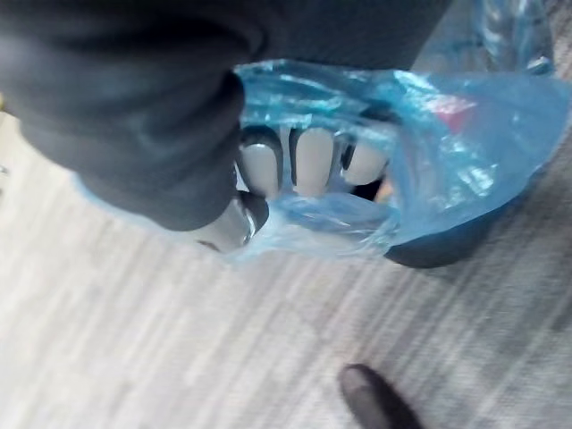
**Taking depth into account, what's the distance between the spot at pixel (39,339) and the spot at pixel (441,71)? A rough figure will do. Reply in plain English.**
Roughly 63 inches in a straight line.

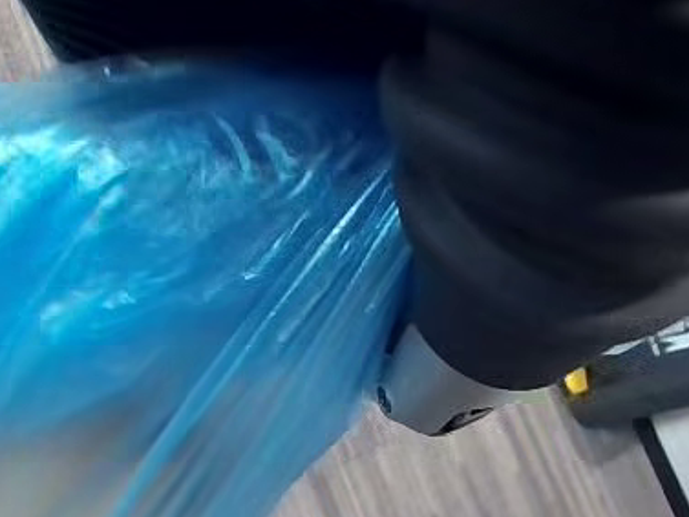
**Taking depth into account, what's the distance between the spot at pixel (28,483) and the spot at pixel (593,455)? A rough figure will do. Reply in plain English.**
Roughly 57 inches in a straight line.

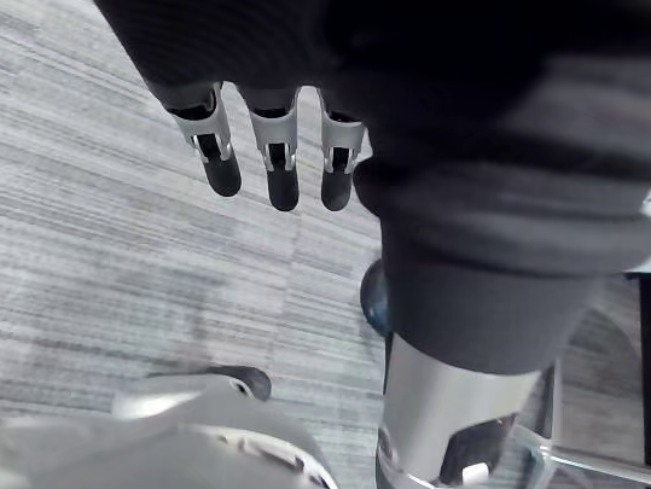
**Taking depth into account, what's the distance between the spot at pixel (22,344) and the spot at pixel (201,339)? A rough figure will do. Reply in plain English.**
Roughly 8 inches in a straight line.

